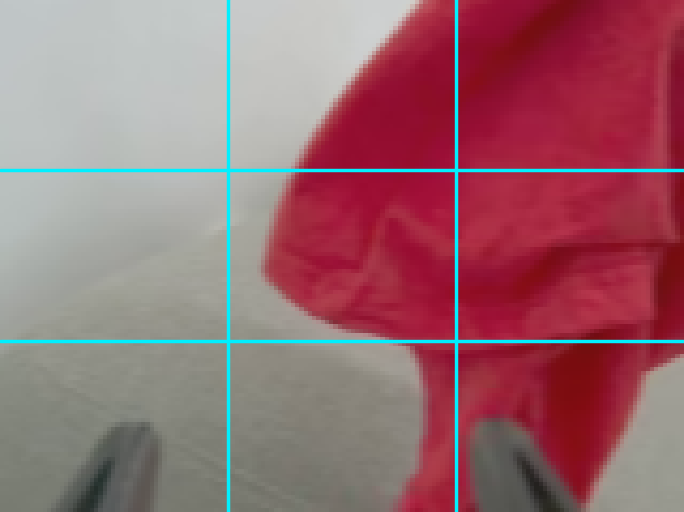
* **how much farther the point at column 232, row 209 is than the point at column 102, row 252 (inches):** 8.7
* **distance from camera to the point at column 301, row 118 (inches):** 45.2
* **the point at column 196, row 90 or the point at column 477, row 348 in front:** point at column 477, row 348
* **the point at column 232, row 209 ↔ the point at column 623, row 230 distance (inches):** 34.6
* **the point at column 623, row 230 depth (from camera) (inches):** 8.4
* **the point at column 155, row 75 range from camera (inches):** 32.5
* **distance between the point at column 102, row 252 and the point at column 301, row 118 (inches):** 16.3
